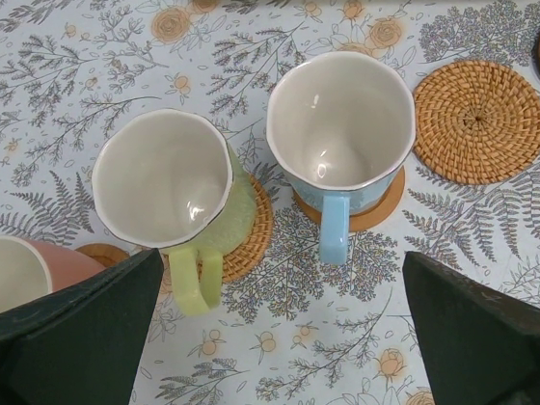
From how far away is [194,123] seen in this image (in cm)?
24.5

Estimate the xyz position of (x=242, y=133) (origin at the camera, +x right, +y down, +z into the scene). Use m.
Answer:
(-0.023, -0.060, 0.366)

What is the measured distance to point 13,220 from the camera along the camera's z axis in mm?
388

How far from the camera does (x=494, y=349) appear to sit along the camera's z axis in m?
0.08

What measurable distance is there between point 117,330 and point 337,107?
0.699 feet

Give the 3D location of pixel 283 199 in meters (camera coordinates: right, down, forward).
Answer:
(0.012, -0.003, 0.344)

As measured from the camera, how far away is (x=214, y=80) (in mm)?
384

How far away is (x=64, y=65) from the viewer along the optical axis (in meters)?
0.42

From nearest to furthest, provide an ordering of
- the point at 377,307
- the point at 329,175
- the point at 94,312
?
the point at 94,312
the point at 377,307
the point at 329,175

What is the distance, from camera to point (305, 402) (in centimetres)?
30.4

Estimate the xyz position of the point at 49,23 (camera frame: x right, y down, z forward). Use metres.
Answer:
(-0.227, -0.185, 0.436)

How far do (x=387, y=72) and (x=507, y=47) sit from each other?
0.611ft

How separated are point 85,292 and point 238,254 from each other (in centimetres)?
23.3

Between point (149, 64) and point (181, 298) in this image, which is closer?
point (181, 298)

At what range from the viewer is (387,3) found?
1.216 ft

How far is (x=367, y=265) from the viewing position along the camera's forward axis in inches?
12.56

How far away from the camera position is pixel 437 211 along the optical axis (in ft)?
1.05

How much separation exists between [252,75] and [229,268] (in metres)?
0.17

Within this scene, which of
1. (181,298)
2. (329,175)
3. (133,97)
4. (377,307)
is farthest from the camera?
(133,97)

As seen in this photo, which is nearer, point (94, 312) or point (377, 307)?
point (94, 312)

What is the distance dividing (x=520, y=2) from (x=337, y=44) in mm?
160

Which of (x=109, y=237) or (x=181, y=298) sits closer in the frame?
(x=181, y=298)

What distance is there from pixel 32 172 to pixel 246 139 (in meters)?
0.21
